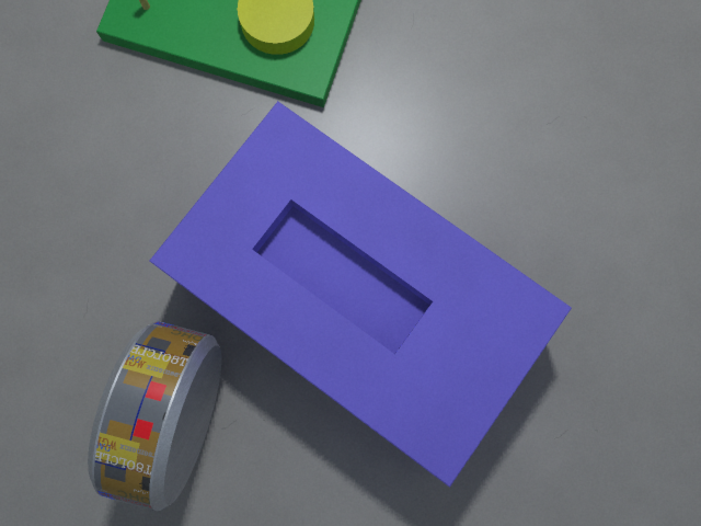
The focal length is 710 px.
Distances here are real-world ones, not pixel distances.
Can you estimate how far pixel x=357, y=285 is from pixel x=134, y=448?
0.127 m
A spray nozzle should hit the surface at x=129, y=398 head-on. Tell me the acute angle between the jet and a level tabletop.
83 deg
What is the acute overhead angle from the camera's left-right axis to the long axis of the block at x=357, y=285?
36 deg
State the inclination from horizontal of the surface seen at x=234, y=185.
0 deg
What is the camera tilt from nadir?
11 deg
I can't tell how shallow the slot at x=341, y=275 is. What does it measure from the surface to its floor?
0.013 m
